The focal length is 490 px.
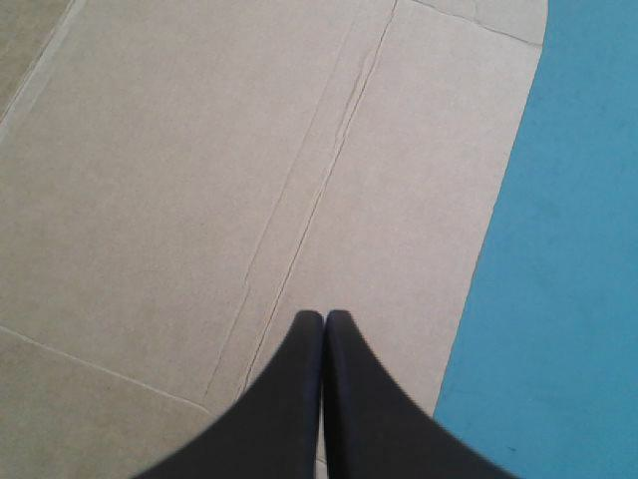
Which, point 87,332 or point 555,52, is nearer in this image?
point 87,332

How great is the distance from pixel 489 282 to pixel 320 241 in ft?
0.32

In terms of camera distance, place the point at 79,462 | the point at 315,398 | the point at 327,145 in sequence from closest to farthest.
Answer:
1. the point at 315,398
2. the point at 79,462
3. the point at 327,145

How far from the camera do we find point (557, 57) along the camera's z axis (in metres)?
0.32

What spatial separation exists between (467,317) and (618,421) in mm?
95

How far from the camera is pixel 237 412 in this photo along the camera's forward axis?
0.08 metres

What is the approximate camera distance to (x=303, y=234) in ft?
0.92

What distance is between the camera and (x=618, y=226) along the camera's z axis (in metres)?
0.29

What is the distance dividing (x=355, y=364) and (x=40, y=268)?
0.23 meters

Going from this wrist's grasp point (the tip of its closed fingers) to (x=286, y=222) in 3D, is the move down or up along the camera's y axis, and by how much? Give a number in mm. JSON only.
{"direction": "up", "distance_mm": 29}

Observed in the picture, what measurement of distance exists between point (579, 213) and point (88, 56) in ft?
1.01

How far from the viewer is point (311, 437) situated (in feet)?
0.23

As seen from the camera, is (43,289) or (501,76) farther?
(501,76)

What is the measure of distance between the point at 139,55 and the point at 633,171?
31.0 cm

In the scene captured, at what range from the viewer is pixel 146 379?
25.4cm

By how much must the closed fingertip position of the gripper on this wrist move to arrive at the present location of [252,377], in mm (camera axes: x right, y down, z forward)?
(-35, 52, 135)

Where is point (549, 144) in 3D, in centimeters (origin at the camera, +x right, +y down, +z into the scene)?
(14.3, -4.4, 30.5)

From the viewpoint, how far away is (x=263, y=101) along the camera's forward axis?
0.30m

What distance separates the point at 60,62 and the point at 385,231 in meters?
0.22

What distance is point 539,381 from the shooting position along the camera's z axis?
0.877ft

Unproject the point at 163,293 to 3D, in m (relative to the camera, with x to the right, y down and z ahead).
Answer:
(-0.083, 0.042, 0.266)

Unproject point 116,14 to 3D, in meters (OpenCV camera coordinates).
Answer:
(-0.125, -0.125, 0.308)

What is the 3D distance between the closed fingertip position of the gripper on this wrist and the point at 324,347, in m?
0.02

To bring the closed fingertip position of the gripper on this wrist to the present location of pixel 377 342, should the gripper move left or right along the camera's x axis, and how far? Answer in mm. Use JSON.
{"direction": "right", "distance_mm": 31}

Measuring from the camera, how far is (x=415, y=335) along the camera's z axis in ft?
0.88

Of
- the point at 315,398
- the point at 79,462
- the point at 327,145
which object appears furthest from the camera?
the point at 327,145
